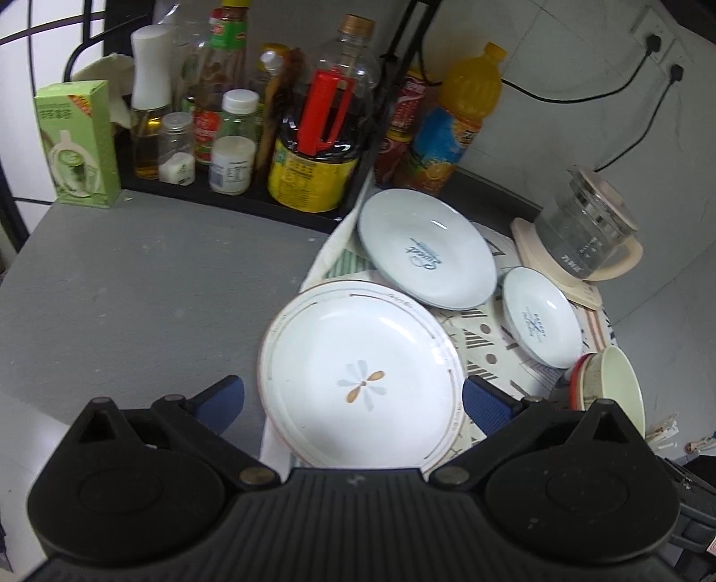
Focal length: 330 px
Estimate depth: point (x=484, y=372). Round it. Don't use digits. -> Thirty-seven centimetres.
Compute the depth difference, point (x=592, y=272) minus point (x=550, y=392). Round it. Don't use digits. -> Eleven centimetres.
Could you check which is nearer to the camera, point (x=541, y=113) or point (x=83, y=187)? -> Point (x=83, y=187).
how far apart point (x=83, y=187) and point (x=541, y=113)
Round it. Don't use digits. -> Sixty-nine centimetres.
